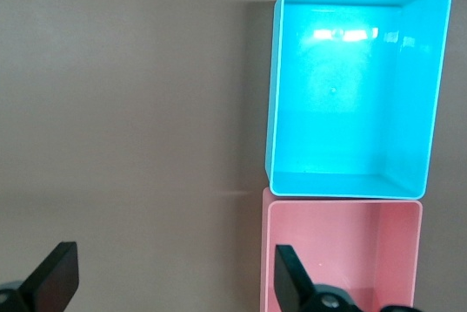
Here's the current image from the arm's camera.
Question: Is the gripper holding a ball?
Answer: No, there's no ball.

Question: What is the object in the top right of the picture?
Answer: It is an empty bright blue plastic bin.

Question: What left/right and up/down correction puts the blue bin @ [273, 93] dead ahead of the jaws?
Answer: right: 12.9 cm; up: 7.3 cm

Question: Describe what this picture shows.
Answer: A blue plastic bin and a pink plastic bin sit next to each other on a plain grey-brown surface, with black gripper fingers at the bottom edge.

Question: How far ahead along the tool axis is the blue bin @ [273, 93] from the TCP?
Answer: approximately 38.0 cm

